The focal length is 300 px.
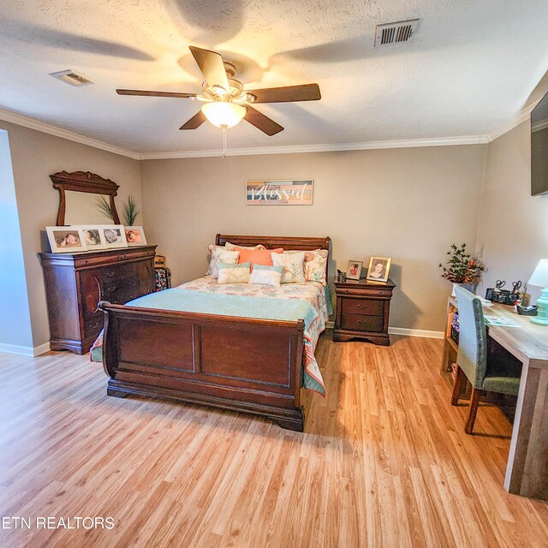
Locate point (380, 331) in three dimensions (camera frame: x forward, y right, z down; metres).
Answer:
(3.80, 1.36, 0.74)

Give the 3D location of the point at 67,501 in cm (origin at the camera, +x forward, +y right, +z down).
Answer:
(162, -113, 124)

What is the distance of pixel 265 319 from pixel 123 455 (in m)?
1.27

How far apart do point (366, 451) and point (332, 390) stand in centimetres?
75

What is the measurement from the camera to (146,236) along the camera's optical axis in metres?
5.02

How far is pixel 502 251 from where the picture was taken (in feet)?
10.2

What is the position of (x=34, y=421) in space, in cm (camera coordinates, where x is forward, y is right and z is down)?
(225, -181, 111)

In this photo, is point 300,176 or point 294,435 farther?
point 300,176

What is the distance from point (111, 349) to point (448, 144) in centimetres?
438

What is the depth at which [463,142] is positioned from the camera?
365 cm

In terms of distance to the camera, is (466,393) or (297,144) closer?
(466,393)

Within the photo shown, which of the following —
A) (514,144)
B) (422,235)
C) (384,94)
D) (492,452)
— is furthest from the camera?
(422,235)

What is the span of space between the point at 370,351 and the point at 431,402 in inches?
41.9

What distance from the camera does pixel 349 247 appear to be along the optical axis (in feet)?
13.8

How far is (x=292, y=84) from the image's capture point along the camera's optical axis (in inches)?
91.7

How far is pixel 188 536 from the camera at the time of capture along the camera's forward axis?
4.75 ft

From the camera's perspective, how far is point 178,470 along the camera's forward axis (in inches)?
72.2

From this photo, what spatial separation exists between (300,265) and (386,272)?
1.13m

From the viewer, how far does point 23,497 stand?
1.64 metres

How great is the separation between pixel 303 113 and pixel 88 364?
3.44 m

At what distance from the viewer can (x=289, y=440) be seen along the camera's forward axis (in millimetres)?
2105

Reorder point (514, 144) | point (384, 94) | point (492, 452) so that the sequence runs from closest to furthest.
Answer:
point (492, 452) < point (384, 94) < point (514, 144)

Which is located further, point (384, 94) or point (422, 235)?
point (422, 235)
